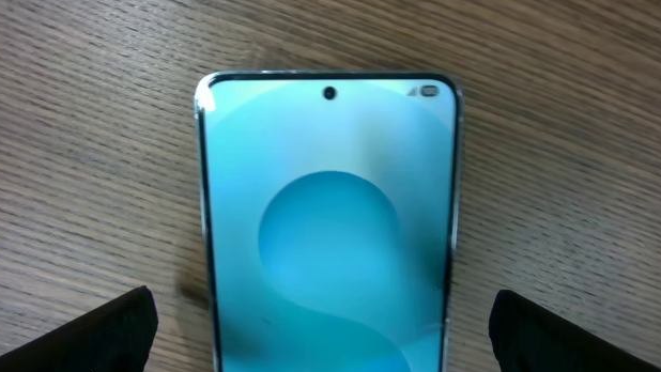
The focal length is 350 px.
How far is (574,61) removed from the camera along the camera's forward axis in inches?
3.99

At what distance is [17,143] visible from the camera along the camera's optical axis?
9.9cm

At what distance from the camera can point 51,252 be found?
105 millimetres

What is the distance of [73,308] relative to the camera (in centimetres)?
10.8

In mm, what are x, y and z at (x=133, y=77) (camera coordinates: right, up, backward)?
(-56, 31, -97)

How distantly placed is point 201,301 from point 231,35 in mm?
81

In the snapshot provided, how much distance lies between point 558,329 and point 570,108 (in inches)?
2.65

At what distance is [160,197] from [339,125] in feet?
0.189

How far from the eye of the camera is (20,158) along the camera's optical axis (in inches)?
3.92

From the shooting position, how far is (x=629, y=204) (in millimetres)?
109

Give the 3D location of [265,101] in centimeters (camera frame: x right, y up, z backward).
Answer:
(-1.7, 2.3, -9.2)

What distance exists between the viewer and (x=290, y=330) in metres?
0.103

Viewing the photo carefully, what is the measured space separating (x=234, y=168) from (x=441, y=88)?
6.0 cm

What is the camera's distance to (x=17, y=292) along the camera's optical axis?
106mm

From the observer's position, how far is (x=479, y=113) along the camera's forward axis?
103mm

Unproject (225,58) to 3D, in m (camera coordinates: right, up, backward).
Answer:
(-0.030, 0.036, -0.097)

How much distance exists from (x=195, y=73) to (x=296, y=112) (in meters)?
0.032
